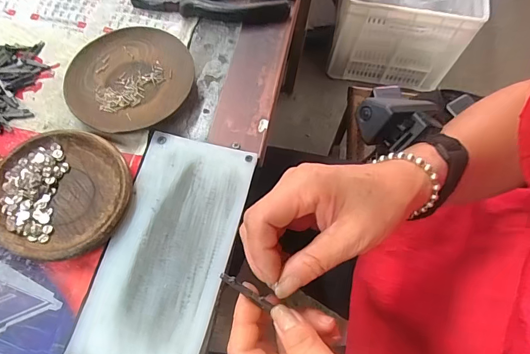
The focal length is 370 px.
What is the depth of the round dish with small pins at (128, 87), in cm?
34.3
